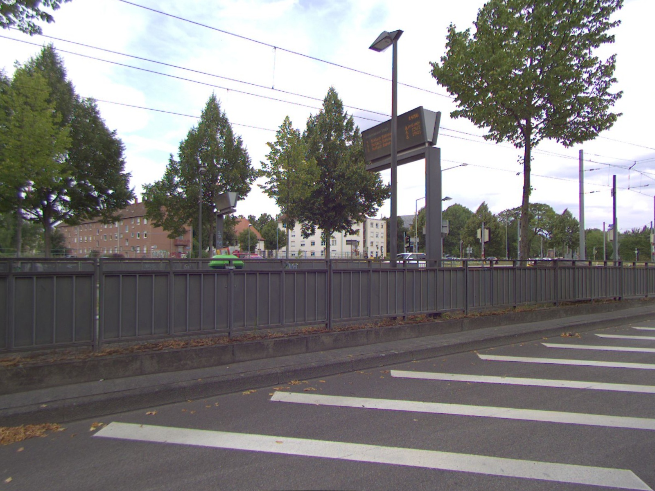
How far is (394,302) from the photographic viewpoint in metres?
6.29

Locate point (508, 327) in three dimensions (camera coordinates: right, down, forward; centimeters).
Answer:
(309, 135, 699)

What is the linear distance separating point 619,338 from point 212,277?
6.65m

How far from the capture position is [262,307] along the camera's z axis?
5068mm

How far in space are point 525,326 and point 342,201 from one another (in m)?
28.4

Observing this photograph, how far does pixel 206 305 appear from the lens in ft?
15.4

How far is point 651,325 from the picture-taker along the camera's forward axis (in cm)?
810

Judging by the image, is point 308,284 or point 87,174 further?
point 87,174

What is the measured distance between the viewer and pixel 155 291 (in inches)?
174

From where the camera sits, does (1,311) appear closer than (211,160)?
Yes

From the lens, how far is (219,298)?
4.77 metres

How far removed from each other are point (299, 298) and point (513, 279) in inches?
186

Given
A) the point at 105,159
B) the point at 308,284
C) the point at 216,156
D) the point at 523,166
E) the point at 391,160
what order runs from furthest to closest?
1. the point at 216,156
2. the point at 105,159
3. the point at 523,166
4. the point at 391,160
5. the point at 308,284

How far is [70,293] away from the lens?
12.9 ft

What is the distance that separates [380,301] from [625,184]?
29.3m

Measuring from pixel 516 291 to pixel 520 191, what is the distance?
228cm

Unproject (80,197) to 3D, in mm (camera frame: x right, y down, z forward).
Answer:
(-14281, -2680, 22888)

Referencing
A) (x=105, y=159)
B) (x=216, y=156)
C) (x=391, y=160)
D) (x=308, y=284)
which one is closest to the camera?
(x=308, y=284)

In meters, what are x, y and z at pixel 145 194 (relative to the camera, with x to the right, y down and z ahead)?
(-11.53, -3.13, 25.23)

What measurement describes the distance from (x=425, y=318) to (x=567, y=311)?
408 centimetres

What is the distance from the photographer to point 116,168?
2435 cm

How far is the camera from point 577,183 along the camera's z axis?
30.2m

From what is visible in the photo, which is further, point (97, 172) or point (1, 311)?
point (97, 172)
